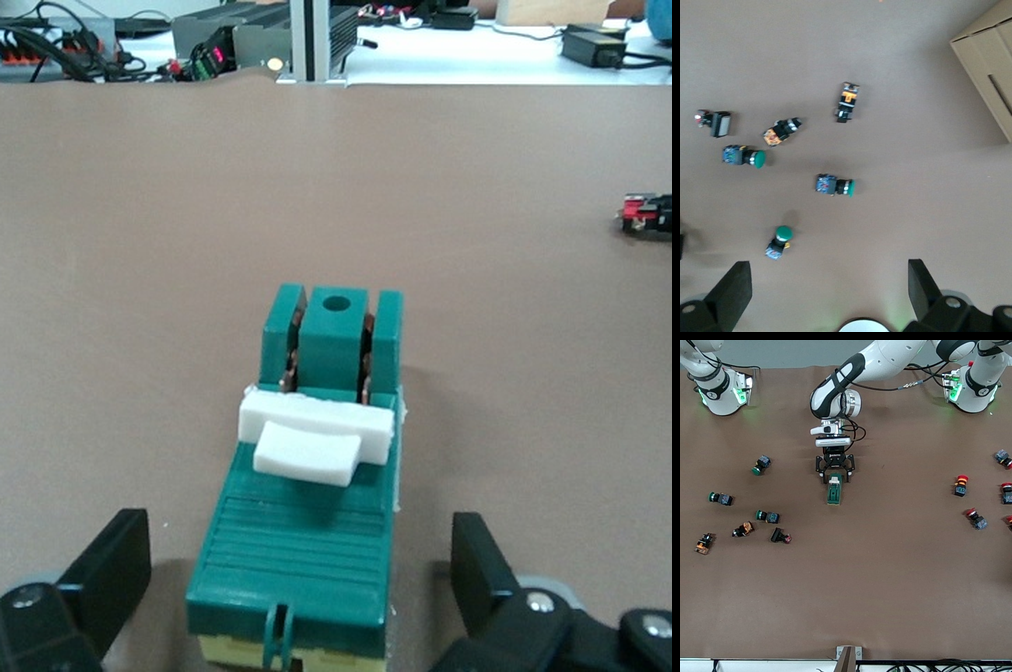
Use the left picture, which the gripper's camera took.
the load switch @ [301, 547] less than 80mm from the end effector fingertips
Yes.

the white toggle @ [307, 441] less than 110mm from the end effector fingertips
Yes.

